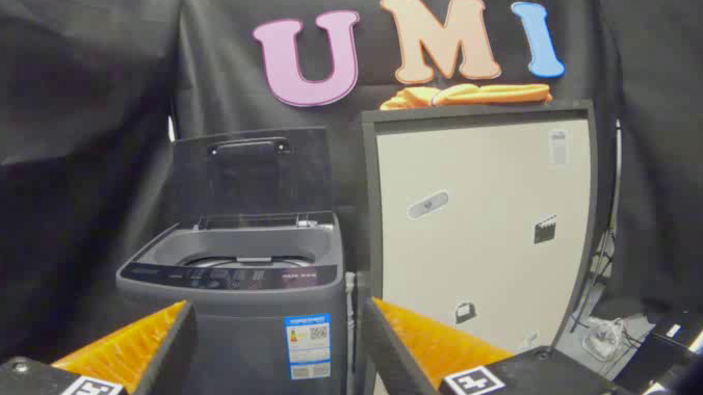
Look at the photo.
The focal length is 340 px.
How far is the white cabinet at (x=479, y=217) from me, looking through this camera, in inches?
Around 17.7 inches
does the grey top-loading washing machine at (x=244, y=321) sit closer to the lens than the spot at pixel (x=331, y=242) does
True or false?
True
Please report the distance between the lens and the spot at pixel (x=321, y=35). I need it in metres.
Around 0.863 metres
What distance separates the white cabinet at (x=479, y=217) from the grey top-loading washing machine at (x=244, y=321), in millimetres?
Around 374 millimetres
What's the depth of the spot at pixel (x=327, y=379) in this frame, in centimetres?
Around 52.6 centimetres
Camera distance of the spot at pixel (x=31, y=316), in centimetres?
Around 35.7 centimetres
